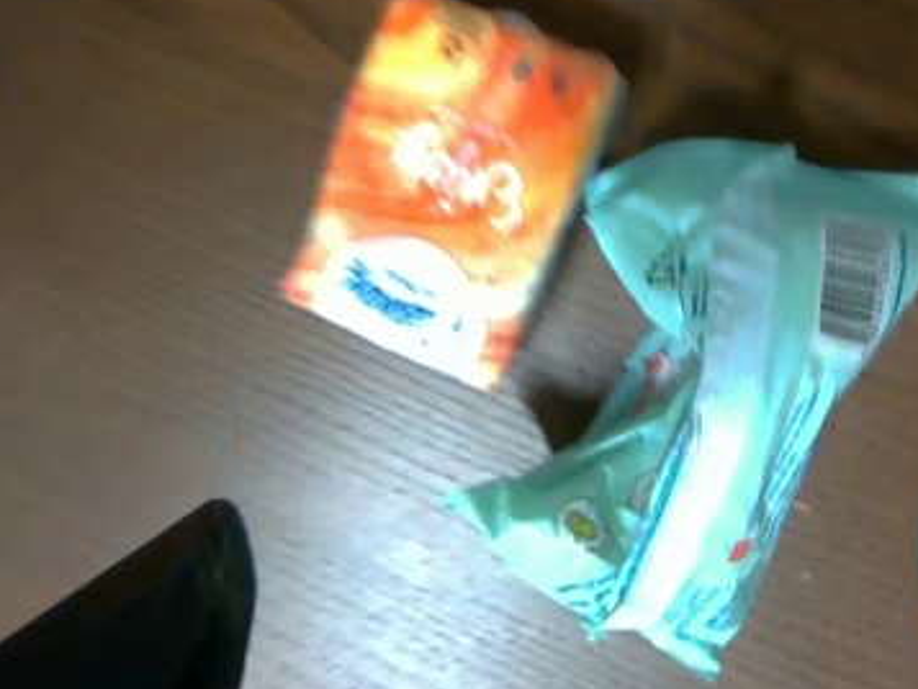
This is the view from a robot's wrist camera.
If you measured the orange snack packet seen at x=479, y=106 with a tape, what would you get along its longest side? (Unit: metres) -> Best guess, 0.074 m.
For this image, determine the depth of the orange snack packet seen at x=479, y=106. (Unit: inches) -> Approximately 6.7 in.
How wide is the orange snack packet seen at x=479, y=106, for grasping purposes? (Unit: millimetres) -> Best guess: 53 mm.
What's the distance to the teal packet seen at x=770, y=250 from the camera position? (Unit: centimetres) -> 15.8 cm, roughly.
